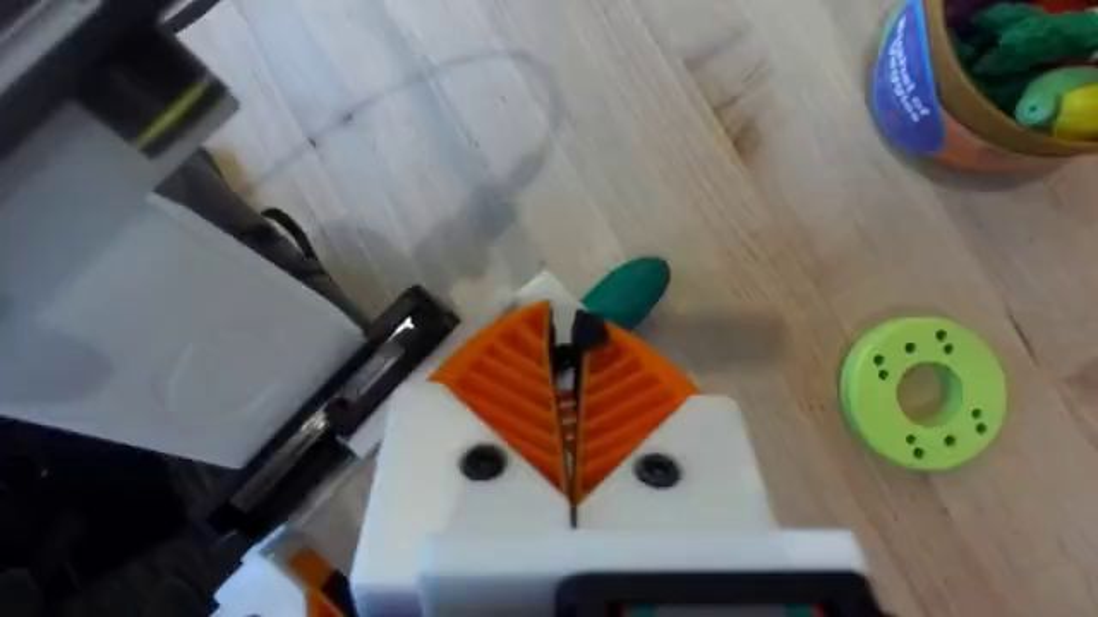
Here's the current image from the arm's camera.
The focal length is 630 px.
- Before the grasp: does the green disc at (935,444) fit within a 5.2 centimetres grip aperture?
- no
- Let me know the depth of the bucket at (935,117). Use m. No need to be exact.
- 0.32 metres
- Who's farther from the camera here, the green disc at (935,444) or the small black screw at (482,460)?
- the green disc
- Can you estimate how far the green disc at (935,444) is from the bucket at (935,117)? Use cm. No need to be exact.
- 18 centimetres
